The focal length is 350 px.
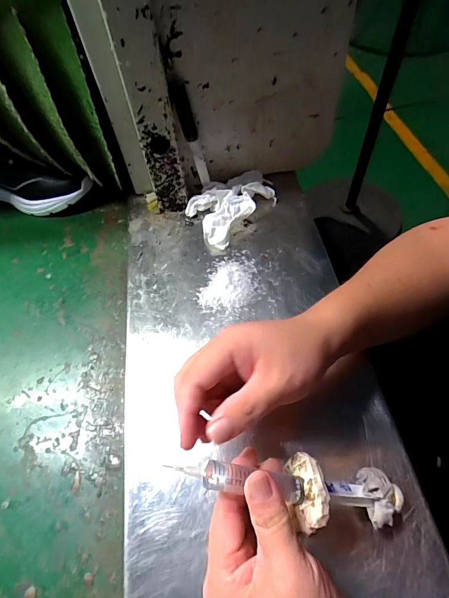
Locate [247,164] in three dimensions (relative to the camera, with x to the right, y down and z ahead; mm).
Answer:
(31, -177, 460)

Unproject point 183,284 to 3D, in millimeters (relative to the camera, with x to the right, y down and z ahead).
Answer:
(-46, -17, 397)

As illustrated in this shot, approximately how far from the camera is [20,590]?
0.28 meters

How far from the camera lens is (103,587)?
0.28m

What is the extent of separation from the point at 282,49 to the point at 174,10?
10.7cm

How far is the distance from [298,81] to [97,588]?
51.2 centimetres

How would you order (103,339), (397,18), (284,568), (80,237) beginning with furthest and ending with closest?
(397,18) → (80,237) → (103,339) → (284,568)

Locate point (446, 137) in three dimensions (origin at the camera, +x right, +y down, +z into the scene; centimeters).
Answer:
(97.5, -70.8, 153.2)

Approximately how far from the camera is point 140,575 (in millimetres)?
258

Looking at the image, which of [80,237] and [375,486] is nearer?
[375,486]

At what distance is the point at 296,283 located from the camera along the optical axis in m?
0.39

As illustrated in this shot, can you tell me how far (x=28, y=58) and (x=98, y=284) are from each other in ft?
0.78

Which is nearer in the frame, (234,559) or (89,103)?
(234,559)

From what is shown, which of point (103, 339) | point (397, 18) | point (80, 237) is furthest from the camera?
point (397, 18)

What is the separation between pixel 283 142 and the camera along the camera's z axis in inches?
17.25

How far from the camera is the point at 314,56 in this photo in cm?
35.9

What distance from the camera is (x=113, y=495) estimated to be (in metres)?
0.31

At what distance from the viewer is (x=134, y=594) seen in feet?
0.83

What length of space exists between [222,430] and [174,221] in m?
0.30

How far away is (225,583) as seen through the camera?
19.6 cm

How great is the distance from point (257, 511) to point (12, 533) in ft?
0.78

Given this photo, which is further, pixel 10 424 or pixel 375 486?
pixel 10 424

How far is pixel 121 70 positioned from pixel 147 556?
0.41m
